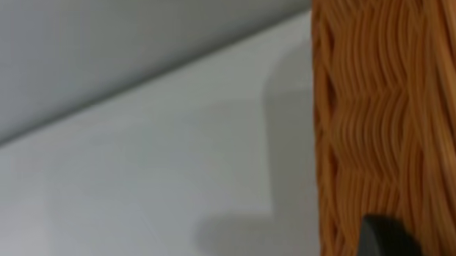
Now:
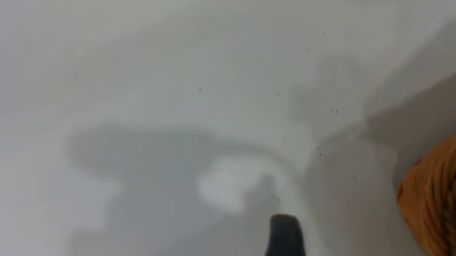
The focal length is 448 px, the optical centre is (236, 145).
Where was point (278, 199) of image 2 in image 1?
out of view
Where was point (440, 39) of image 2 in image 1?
out of view
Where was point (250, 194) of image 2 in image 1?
out of view
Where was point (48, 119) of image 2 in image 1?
[118, 251]
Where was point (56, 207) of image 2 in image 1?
out of view
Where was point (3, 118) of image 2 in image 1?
[83, 244]
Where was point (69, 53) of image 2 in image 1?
[149, 193]
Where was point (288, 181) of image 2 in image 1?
out of view
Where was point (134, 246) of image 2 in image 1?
out of view
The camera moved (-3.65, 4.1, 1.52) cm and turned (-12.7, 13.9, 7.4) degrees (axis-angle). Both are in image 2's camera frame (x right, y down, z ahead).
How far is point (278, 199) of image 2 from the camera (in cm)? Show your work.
Match in image 1: out of view, so can't triangulate
Depth by eye ≈ 33.2 cm
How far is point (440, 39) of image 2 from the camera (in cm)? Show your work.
Match in image 1: out of view, so can't triangulate
Depth by eye ≈ 35.4 cm
